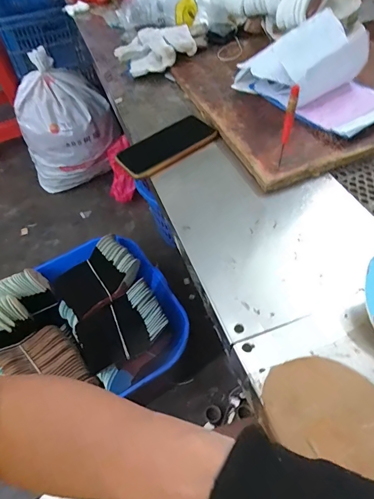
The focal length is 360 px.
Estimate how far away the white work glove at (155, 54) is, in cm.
75.2
